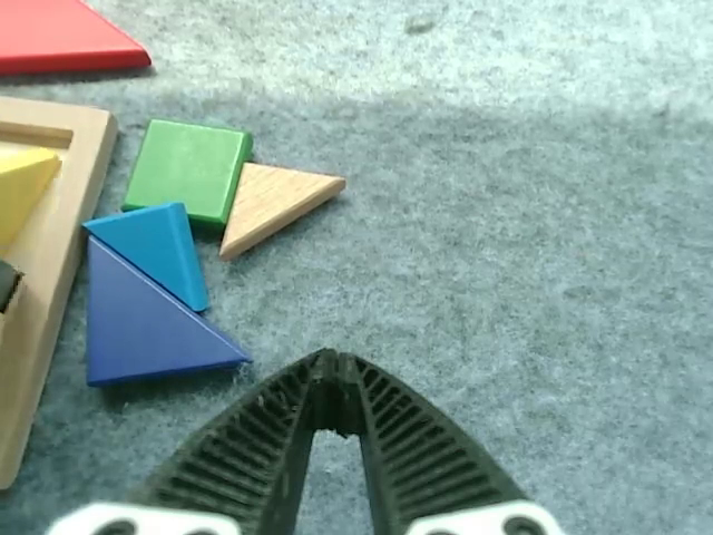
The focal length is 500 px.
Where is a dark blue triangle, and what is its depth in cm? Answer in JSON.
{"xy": [142, 333], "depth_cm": 14.8}
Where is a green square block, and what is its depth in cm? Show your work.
Location: (189, 164)
Edges: (136, 162), (238, 181)
Span in pixels = sqrt((238 - 136)^2 + (181 - 162)^2) = 104 px
Real span: about 3.5 cm
Distance = focal length * real span / span in pixels = 500 * 3.5 / 104 = 16.8 cm
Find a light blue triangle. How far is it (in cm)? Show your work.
Location: (152, 236)
Edges: (141, 271), (185, 212)
Span in pixels = sqrt((185 - 141)^2 + (271 - 212)^2) = 74 px
Real span: about 2.2 cm
Distance = focal length * real span / span in pixels = 500 * 2.2 / 74 = 14.9 cm
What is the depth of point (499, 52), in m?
0.201
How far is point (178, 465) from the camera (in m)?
0.086
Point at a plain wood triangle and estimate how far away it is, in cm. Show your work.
Location: (273, 195)
Edges: (248, 162), (286, 224)
Span in pixels = sqrt((286 - 248)^2 + (224 - 162)^2) = 73 px
Real span: about 2.5 cm
Distance = focal length * real span / span in pixels = 500 * 2.5 / 73 = 17.1 cm
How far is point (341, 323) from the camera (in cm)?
16.3
